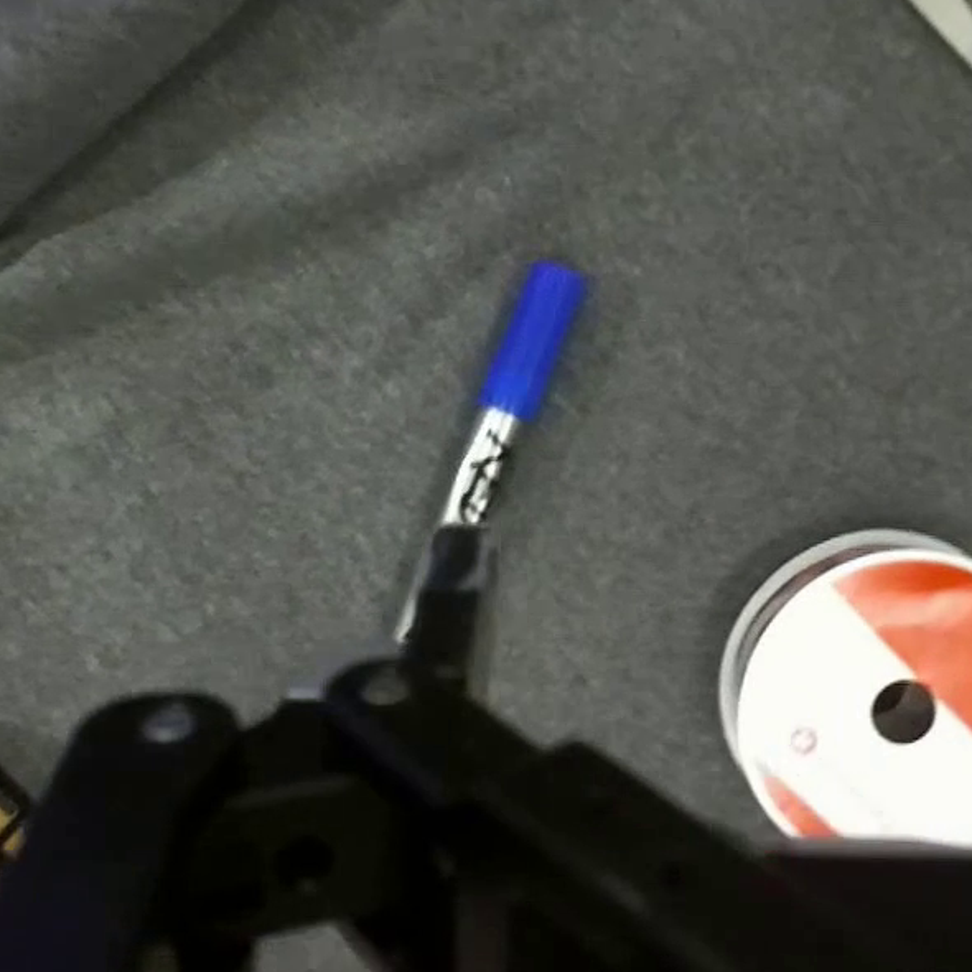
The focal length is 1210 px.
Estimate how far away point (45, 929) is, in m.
0.083
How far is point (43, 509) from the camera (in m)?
0.342
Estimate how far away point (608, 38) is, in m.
0.346
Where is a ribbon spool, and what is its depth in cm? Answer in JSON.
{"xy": [893, 696], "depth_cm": 36.0}
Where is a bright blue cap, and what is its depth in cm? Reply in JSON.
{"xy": [536, 340], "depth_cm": 34.2}
